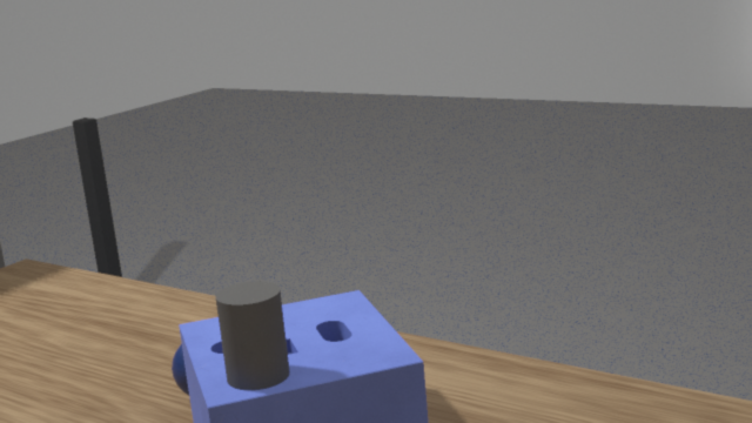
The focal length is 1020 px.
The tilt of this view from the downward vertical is 74°.
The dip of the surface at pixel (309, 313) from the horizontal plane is 0°.
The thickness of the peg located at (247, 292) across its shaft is 3.2 centimetres.
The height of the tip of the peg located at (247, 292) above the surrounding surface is 4.5 centimetres.
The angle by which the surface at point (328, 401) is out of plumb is 0°.
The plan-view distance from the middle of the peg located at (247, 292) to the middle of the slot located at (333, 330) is 6.2 centimetres.
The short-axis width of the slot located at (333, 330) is 1.6 centimetres.
